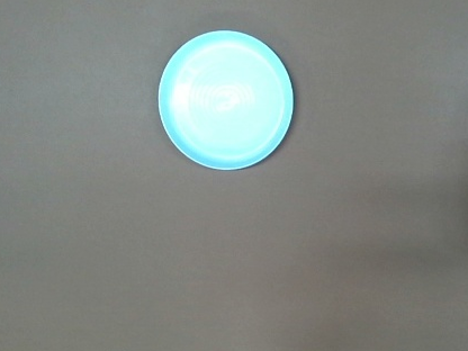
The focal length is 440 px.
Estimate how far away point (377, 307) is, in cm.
66.8
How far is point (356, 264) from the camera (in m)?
0.656
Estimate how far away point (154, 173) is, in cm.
63.4
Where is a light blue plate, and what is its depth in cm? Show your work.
Pixel: (225, 87)
Edge pixels: (226, 30), (226, 169)
Apparent size = 169 - 30 = 139 px
Physical size ≈ 18.6 cm
Distance = focal length · physical size / apparent size = 440 · 18.6 / 139 = 58.9 cm
